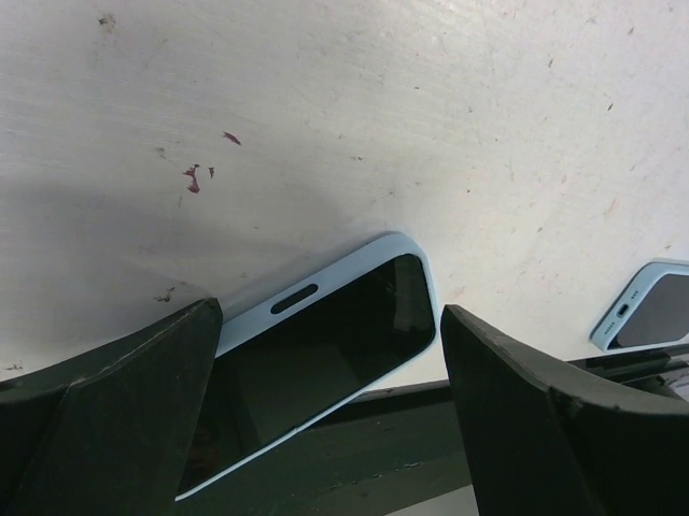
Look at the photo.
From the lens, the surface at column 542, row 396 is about 0.074 meters away.
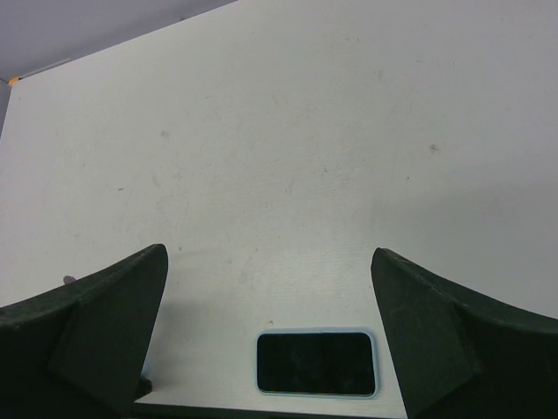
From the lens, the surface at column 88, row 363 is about 0.085 meters away.
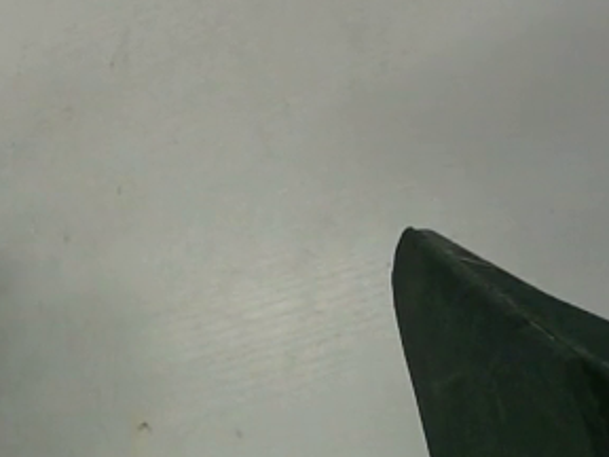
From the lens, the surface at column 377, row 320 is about 0.374 meters away.
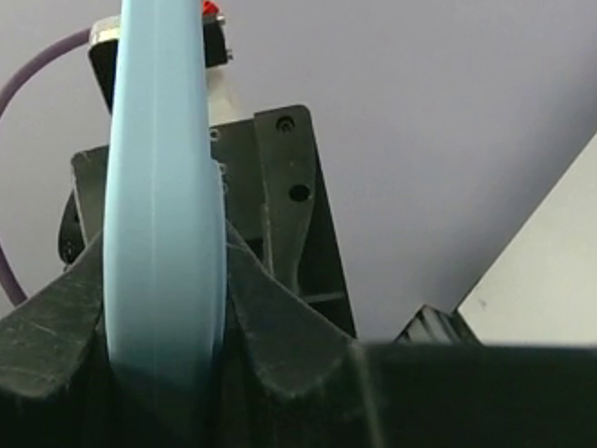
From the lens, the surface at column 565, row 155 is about 0.847 meters away.
